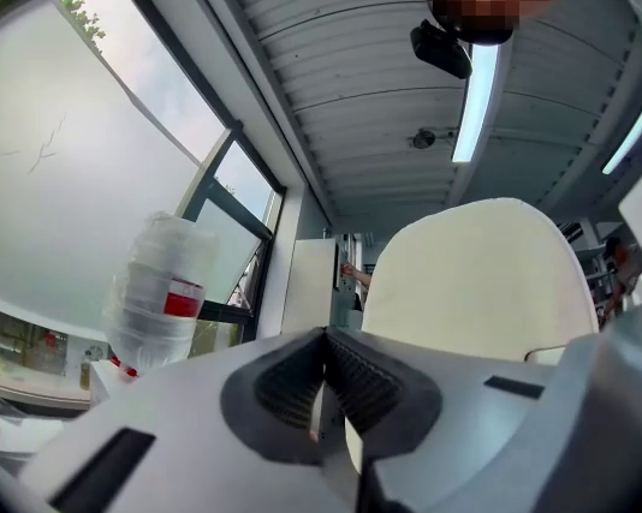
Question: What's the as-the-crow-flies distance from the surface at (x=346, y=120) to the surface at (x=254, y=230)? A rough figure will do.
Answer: 1.18 metres

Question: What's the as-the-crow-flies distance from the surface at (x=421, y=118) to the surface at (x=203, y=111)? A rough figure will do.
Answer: 1.63 metres

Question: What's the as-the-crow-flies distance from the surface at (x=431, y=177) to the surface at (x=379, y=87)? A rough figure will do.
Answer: 1.10 metres

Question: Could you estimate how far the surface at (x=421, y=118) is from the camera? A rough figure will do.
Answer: 1.11 metres

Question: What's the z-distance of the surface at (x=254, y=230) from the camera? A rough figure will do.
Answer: 1.38 metres

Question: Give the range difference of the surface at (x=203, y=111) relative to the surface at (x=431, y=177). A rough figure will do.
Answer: -0.82 metres

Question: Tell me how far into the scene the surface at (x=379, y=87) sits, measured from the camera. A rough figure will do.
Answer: 0.95 metres

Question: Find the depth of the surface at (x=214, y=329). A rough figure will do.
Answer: 1.17 metres

